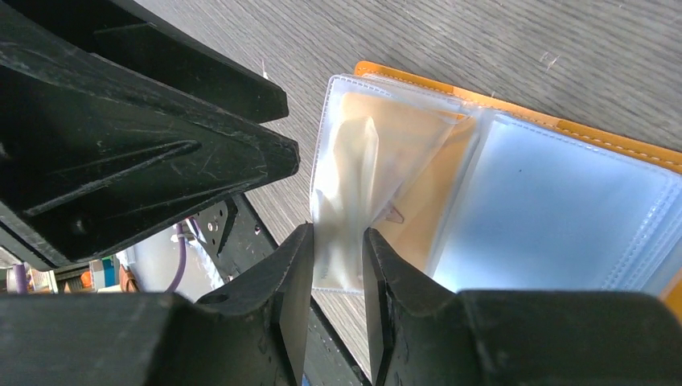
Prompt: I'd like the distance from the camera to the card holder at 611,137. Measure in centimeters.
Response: About 10.8 cm.

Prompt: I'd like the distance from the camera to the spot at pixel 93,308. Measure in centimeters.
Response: About 3.3 cm.

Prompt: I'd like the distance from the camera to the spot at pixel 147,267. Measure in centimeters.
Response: About 58.7 cm.

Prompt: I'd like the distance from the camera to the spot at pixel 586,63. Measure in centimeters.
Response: About 11.2 cm.

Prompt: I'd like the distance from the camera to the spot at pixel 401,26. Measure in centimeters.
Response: About 16.1 cm.

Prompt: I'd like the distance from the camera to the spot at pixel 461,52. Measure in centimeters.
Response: About 14.2 cm.

